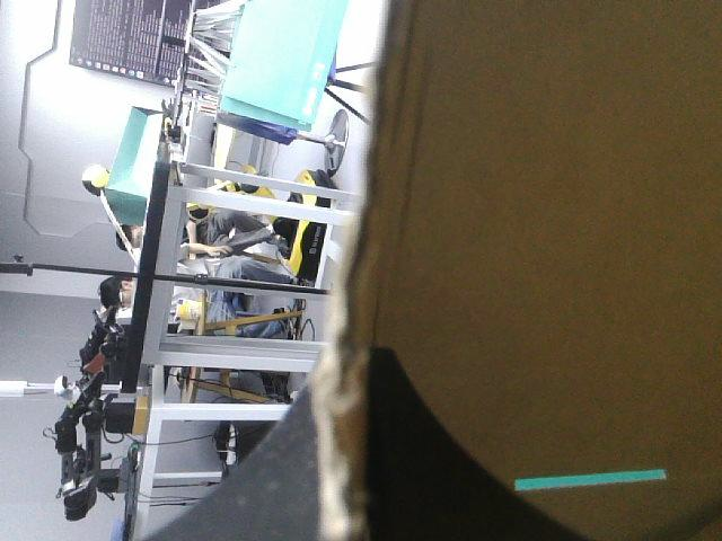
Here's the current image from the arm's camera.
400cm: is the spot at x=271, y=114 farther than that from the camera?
no

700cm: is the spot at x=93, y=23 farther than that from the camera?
no

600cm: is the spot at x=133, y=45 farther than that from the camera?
no

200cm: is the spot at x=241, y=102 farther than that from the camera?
no

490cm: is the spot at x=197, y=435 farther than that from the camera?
no

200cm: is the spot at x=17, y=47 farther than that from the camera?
yes

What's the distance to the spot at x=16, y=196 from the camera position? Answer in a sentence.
It's roughly 378cm from the lens.

